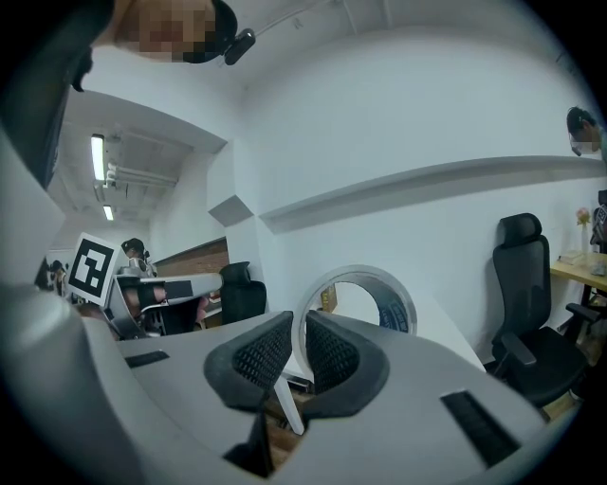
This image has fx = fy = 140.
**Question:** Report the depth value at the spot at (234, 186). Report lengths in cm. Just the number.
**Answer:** 89.5

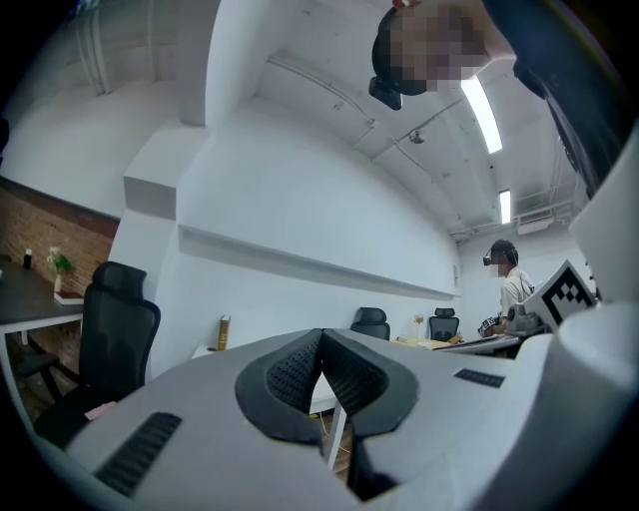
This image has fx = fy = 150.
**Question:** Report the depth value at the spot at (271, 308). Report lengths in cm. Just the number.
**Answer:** 103.9

